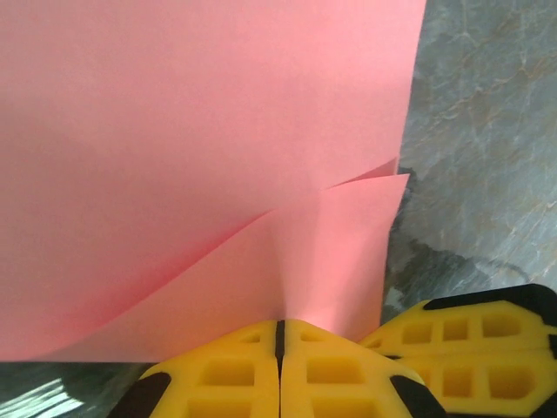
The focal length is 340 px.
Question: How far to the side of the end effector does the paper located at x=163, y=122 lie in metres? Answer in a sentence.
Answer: It comes to 0.019 metres left.

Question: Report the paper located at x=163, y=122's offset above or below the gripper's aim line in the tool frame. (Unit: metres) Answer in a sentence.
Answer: That's 0.061 metres up, gripper frame.

